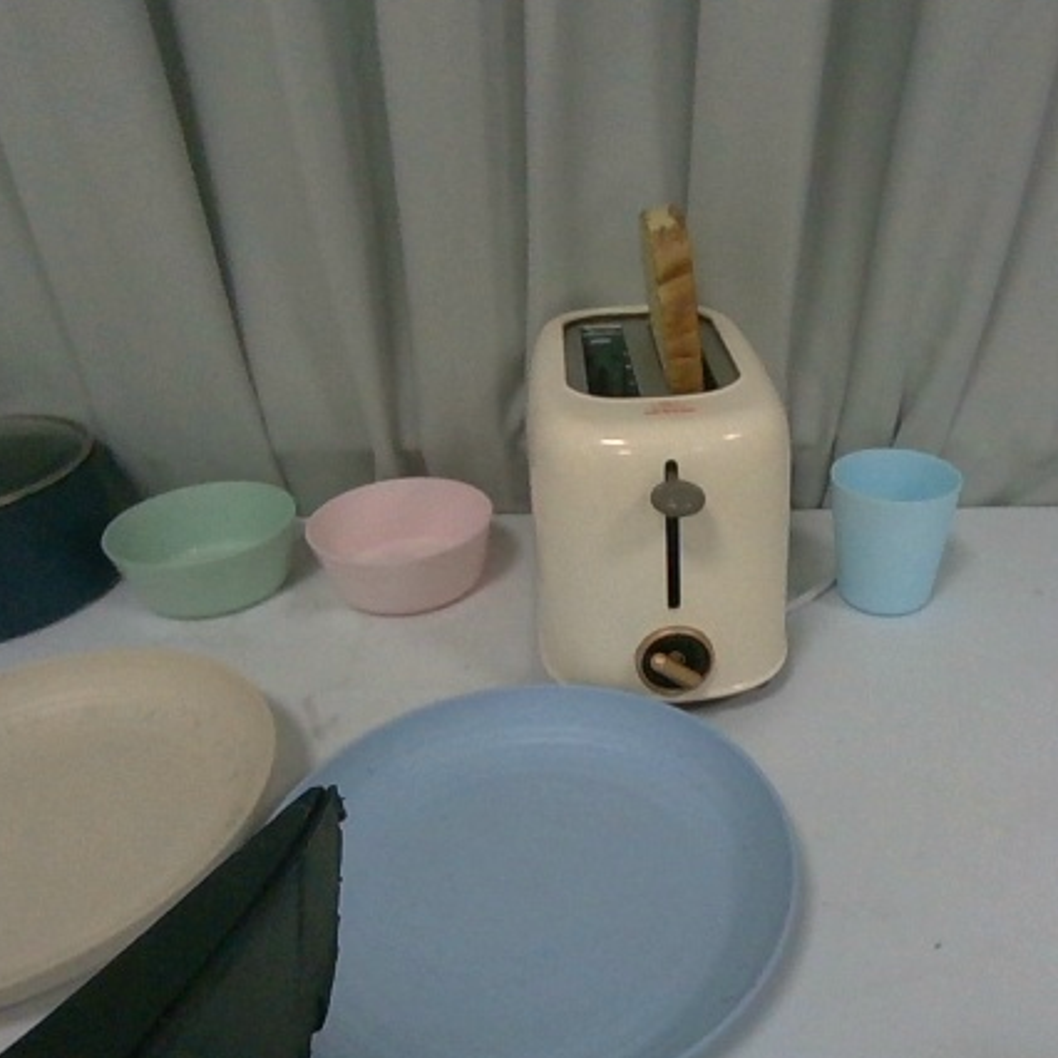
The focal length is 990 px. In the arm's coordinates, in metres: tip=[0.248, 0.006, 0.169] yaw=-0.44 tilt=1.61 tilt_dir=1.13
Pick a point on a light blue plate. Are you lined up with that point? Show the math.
Light blue plate: at (537, 897)
Spot straight below the gripper: below the picture
Error right in the picture ≈ -0.053 m
Error up in the picture ≈ 0.225 m
Picture right, in the arm's axes = (cos(yaw), sin(yaw)) = (cos(-0.44), sin(-0.44)) = (0.905, -0.426)
Picture up, in the arm's axes = (-sin(yaw), cos(yaw)) = (0.426, 0.905)
Move = error right · picture right + error up · picture up = -0.053 · (0.905, -0.426) + 0.225 · (0.426, 0.905) = (0.048, 0.226) m
Target = tip + move = (0.248, 0.006) + (0.048, 0.226) = (0.296, 0.232) m
Distance to move = √(0.048² + 0.226²) = 0.231 m
Lined up (within 0.02 m)? 0.231 ≥ 0.02, so no
